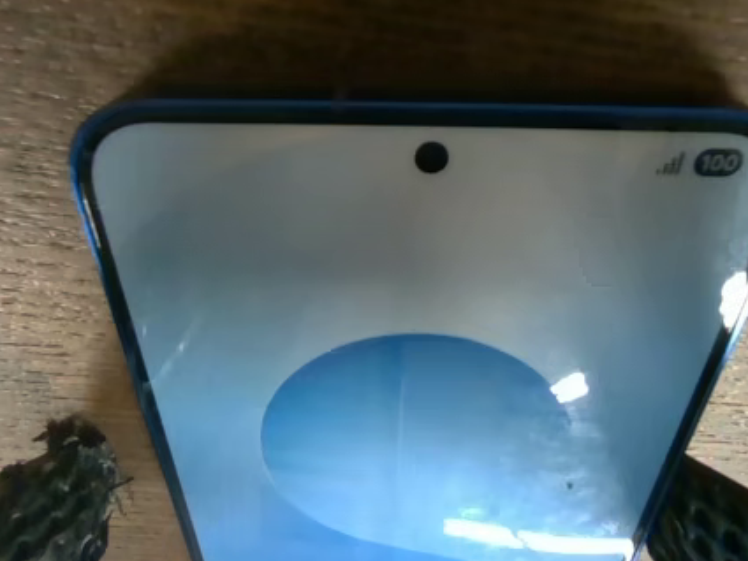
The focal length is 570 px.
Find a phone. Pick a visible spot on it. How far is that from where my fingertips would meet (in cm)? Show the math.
Where the fingertips would meet: at (382, 477), depth: about 9.5 cm
Phone: at (432, 289), depth: about 6.9 cm
Forward = object depth - fingertip depth = 6.9 - 9.5 = -2.6 cm
Right of the fingertips: about 0.6 cm
Down from the fingertips: about -3.2 cm
Total distance = sqrt(forward^2 + right^2 + down^2) = sqrt((-2.6)^2 + 0.6^2 + (-3.2)^2) = 4.2 cm
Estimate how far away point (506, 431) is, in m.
0.08
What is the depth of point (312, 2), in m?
0.06
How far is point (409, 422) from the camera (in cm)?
8.0
